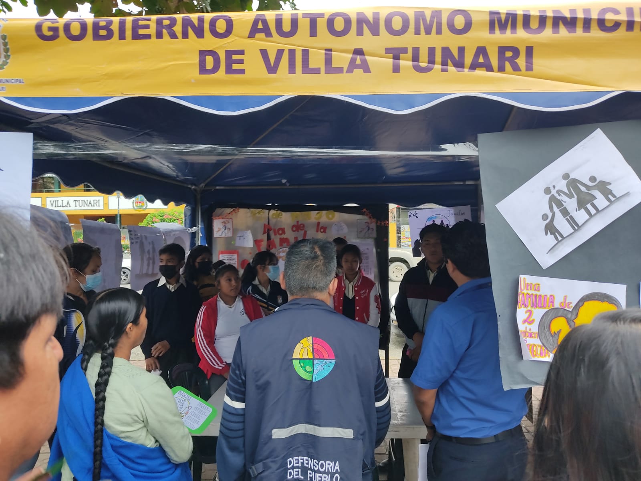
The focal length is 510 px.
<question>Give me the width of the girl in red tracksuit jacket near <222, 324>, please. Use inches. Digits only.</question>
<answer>13.8</answer>
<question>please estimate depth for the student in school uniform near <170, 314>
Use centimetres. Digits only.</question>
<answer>310.8</answer>
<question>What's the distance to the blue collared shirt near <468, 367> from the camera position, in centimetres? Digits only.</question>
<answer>185.6</answer>
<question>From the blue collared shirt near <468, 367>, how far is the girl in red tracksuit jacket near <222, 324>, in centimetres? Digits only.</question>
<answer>142.0</answer>
